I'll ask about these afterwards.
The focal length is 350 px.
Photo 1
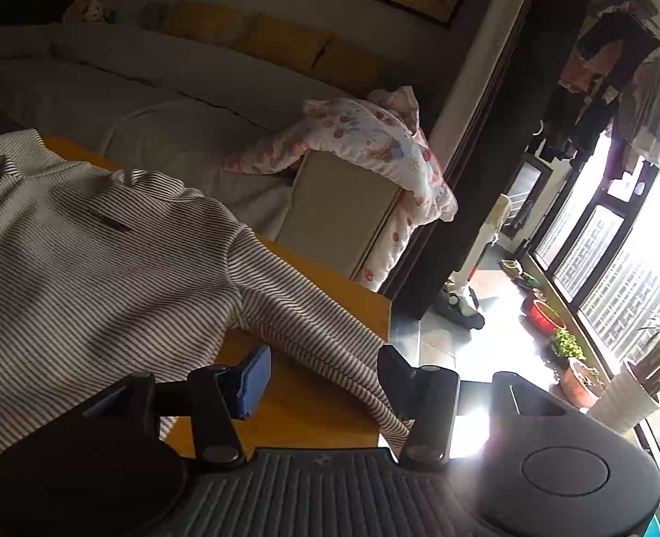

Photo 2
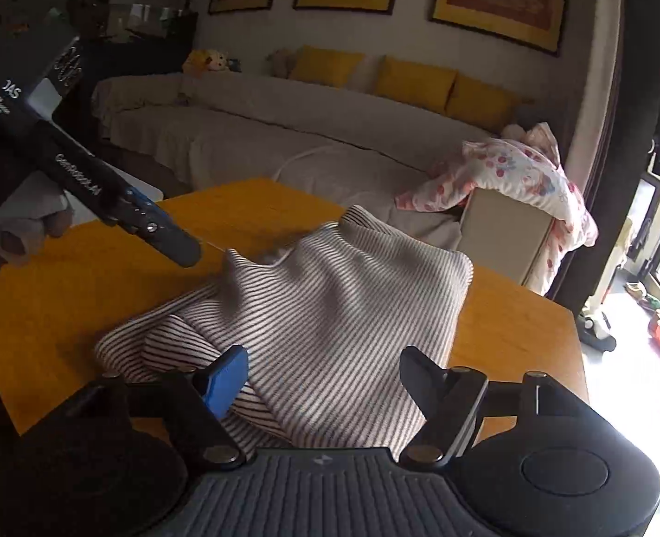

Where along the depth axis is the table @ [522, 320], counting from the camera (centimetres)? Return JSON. {"result_cm": 40}
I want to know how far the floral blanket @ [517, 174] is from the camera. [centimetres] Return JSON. {"result_cm": 76}
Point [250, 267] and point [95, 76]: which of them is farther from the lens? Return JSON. {"result": "point [95, 76]"}
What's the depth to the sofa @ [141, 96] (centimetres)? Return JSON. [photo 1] {"result_cm": 117}
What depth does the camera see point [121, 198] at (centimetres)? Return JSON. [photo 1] {"result_cm": 28}
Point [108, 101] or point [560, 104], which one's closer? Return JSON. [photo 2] {"result": "point [560, 104]"}
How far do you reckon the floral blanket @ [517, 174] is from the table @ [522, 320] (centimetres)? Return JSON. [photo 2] {"result_cm": 53}
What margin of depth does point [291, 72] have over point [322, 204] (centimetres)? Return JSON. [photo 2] {"result_cm": 129}
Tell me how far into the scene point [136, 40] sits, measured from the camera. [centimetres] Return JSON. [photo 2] {"result_cm": 193}
